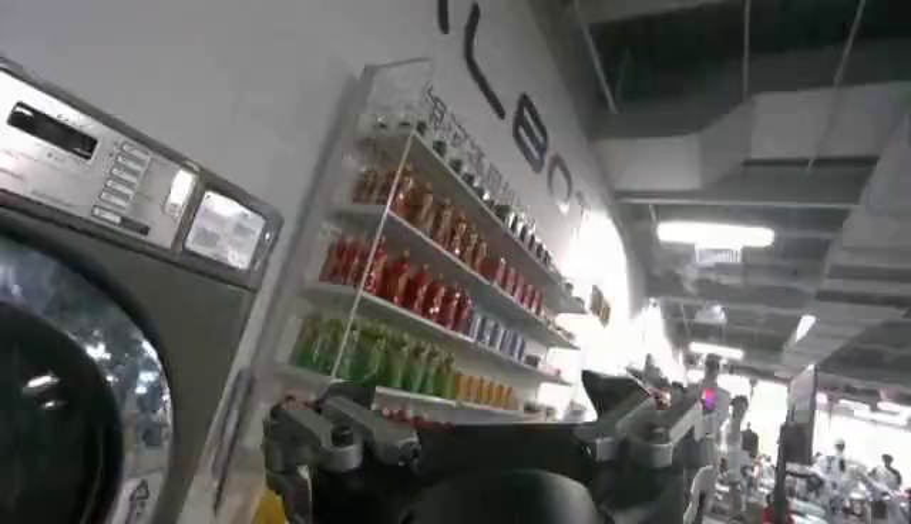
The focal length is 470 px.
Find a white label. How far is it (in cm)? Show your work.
Location: (225, 229)
Opposite edges: (194, 218), (257, 243)
Apparent size = sqrt((257 - 194)^2 + (243 - 218)^2) = 68 px
Physical size: about 9.8 cm
Distance from the camera = focal length * physical size / apparent size = 470 * 9.8 / 68 = 67.7 cm
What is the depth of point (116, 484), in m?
0.584
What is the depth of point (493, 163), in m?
3.123
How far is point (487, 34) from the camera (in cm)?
288.3
